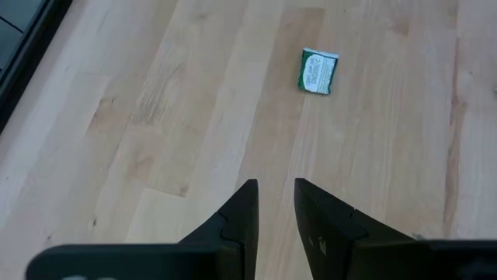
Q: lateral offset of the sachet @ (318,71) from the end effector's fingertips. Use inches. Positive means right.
2.5
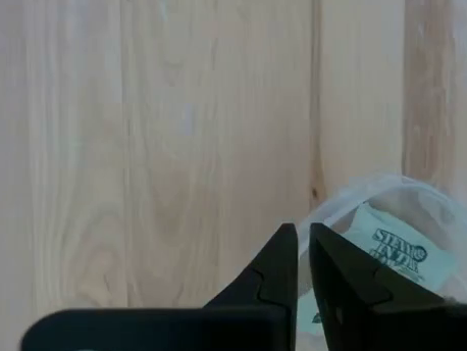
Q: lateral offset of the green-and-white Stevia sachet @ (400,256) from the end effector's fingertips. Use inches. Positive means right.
2.1
